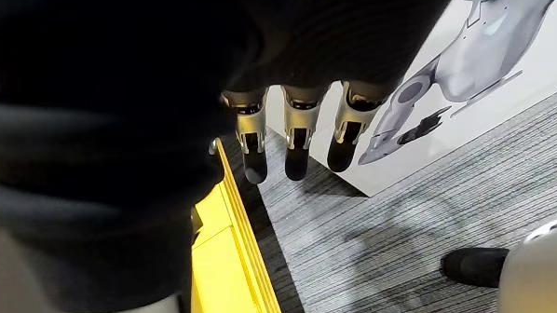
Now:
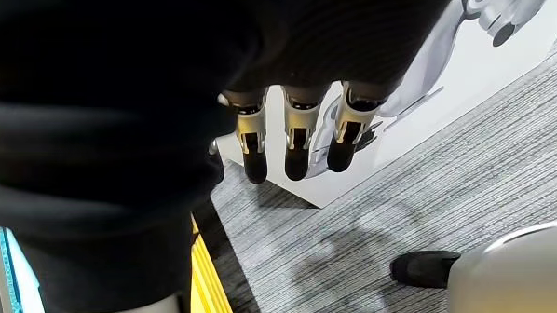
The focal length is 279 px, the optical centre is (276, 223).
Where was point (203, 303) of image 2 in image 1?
[248, 282]
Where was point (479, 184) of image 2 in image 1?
[550, 179]
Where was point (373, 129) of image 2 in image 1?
[440, 115]
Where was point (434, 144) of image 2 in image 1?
[502, 134]
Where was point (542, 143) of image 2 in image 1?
out of view
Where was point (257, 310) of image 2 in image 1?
[295, 295]
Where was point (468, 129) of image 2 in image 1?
[542, 119]
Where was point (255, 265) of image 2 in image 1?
[296, 251]
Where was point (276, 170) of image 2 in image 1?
hidden
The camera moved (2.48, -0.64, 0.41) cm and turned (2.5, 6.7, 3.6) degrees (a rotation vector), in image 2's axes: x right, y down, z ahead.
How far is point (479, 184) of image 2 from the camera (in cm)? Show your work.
In image 1: (550, 179)
Lens distortion: small
With the camera's turn undone = (550, 179) rotated by (-2.5, -6.7, -3.6) degrees = (488, 181)
Shift in x = 488 - 479 = 9 px, too small to triangulate
Estimated depth ≈ 48.1 cm
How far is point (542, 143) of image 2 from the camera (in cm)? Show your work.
In image 1: out of view, so can't triangulate
Estimated depth ≈ 44.6 cm
